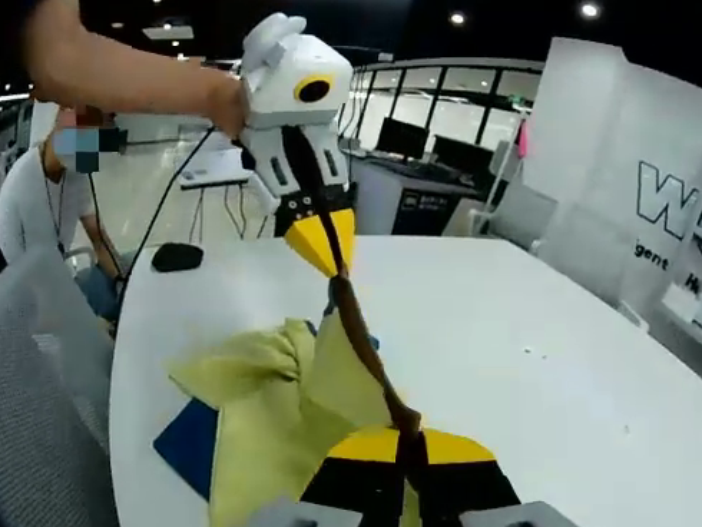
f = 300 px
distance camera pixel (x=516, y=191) approximately 7.4 ft
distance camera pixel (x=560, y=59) approximately 5.9 ft
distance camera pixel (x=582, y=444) approximately 0.8 ft
